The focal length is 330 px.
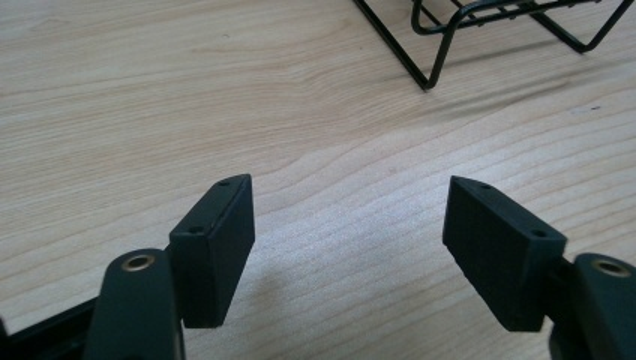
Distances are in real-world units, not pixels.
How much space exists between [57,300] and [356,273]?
10.4 cm

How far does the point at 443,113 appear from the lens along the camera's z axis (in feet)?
0.54

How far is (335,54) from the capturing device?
18.8 cm

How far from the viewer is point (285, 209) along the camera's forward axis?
133 millimetres

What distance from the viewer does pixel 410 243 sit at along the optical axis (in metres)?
0.12

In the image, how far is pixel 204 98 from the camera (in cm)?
16.7

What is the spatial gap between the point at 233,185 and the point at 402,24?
6.79 inches

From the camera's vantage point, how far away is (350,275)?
11.8 centimetres

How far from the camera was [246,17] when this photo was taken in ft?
0.68

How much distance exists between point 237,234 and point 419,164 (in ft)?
0.30

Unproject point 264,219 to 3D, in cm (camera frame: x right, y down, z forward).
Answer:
(-2.1, 1.6, 13.0)

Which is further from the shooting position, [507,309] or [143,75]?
[143,75]

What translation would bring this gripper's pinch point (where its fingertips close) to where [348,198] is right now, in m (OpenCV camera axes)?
(0.003, 0.000, 0.022)

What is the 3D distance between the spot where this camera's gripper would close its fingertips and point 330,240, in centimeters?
2.0

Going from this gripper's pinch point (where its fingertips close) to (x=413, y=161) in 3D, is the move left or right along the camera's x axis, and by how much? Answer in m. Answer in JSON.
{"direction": "right", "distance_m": 0.033}

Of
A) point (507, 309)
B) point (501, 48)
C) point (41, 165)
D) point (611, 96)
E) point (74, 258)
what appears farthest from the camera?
point (501, 48)

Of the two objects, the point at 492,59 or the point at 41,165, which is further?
the point at 492,59

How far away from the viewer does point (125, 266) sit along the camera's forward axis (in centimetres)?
6.4

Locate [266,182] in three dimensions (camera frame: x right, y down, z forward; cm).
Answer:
(-2.2, 0.1, 14.0)

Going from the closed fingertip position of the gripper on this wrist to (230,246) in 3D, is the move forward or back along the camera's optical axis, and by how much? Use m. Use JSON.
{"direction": "back", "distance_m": 0.035}

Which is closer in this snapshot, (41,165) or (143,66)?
(41,165)

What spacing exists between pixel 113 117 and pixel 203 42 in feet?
0.23

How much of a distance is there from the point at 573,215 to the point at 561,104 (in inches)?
2.71

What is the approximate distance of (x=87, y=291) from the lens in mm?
113

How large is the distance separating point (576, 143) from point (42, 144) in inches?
9.85

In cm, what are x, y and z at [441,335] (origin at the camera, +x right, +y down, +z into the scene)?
(4.1, 5.1, 10.8)

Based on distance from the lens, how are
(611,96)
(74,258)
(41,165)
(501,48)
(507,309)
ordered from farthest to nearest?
1. (501,48)
2. (611,96)
3. (41,165)
4. (74,258)
5. (507,309)
